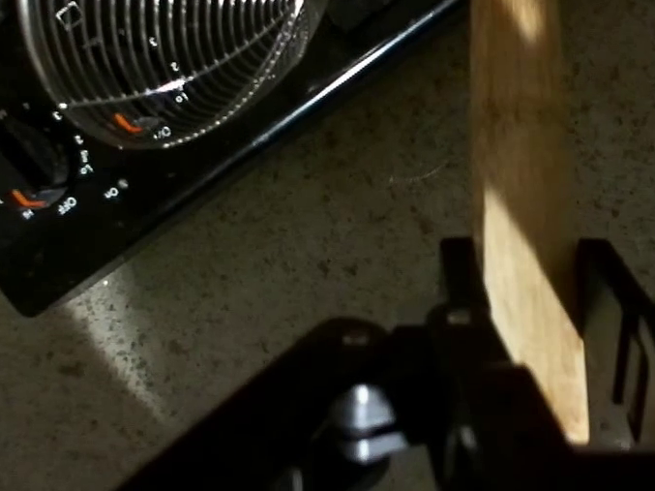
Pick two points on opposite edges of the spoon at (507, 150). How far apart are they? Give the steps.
Real span ≈ 2.4 cm
Endpoints: (470, 153), (569, 147)
Span in the image = √((569 - 470)² + (153 - 147)²) = 99 px
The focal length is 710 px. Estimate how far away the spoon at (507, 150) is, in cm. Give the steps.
Depth = focal length × real span / span in the image = 710 × 2.4 / 99 = 17.2 cm
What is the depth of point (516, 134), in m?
0.172
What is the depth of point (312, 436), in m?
0.103
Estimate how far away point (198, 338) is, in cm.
51.1
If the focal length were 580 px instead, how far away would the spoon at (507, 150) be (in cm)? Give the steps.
Depth = focal length × real span / span in the image = 580 × 2.4 / 99 = 14.1 cm
